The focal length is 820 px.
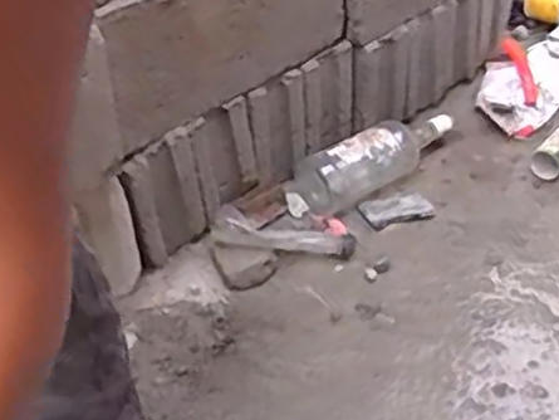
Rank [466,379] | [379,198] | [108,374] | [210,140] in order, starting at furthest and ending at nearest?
[379,198] > [210,140] > [466,379] > [108,374]

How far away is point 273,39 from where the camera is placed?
1103 mm

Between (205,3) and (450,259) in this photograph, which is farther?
(450,259)

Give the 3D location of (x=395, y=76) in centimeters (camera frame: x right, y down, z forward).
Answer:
(18.6, -21.6, 131.2)

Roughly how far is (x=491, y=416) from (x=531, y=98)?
664 millimetres

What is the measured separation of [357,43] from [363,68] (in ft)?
0.172

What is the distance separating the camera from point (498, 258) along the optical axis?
3.777 ft

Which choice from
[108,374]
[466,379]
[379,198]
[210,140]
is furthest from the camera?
[379,198]

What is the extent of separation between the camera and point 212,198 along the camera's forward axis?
1.155 meters

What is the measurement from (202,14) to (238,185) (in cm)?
27.4

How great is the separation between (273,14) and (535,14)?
74.7 cm

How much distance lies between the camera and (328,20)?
3.803 feet

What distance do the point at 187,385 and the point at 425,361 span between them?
11.53 inches

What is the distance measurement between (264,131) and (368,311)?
296 millimetres

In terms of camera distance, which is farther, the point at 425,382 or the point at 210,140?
the point at 210,140

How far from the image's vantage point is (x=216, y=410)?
99.9 centimetres

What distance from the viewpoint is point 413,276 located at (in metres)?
1.140

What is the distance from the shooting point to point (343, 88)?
1.250 metres

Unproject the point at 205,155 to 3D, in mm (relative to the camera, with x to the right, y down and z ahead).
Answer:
(-98, -74, 1122)

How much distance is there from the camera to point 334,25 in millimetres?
1177

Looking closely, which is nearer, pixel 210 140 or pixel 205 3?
pixel 205 3

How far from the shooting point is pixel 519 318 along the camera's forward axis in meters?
1.056

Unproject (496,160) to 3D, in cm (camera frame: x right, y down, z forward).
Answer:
(35.3, -8.0, 131.3)
